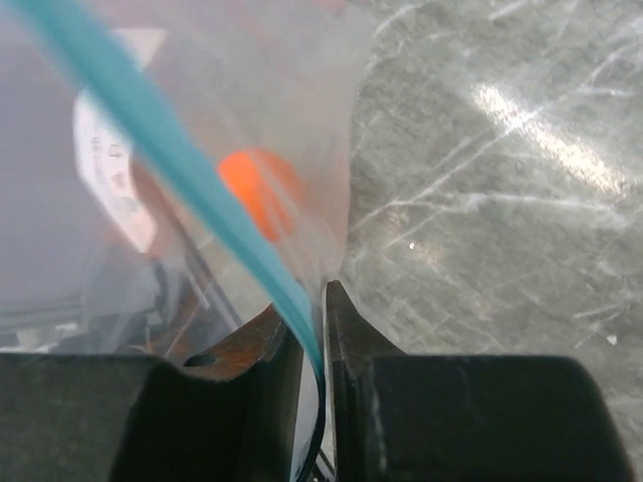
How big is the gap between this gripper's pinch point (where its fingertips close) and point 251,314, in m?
0.301

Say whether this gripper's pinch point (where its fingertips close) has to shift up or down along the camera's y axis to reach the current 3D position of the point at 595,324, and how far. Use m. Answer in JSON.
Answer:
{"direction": "down", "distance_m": 0.035}

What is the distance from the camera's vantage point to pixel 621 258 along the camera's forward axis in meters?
0.233

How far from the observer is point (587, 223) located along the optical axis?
0.244 metres

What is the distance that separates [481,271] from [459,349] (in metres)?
0.061

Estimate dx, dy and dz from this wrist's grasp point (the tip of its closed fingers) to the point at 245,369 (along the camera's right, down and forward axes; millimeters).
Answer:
(-9, 4, -82)

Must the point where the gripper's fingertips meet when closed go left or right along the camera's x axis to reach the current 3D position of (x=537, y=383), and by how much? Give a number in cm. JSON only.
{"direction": "right", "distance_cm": 2.3}

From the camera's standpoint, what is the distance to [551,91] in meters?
0.256

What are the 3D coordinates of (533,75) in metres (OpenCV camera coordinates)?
(0.137, -0.109, 0.262)

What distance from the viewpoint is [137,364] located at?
34 mm

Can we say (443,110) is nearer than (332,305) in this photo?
No

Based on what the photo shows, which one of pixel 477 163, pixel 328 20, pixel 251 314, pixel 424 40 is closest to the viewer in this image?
pixel 477 163

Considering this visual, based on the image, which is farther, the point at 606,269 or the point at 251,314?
the point at 251,314

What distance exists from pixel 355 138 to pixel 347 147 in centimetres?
1.1

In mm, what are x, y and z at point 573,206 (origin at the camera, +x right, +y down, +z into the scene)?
(155, -21, 248)

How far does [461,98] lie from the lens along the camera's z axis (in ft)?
0.956

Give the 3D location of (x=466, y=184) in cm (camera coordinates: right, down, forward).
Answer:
(10.1, -4.0, 28.9)

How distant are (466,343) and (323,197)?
0.573 ft

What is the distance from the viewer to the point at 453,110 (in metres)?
0.295

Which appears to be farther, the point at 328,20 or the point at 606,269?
the point at 328,20

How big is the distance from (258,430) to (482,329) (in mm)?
250

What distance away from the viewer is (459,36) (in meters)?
0.292

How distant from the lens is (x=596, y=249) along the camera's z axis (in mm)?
241

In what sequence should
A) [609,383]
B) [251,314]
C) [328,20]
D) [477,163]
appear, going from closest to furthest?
1. [609,383]
2. [477,163]
3. [328,20]
4. [251,314]

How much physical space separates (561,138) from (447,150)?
7.5cm

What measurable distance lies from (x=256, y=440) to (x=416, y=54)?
317 millimetres

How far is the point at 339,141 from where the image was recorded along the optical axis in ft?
1.180
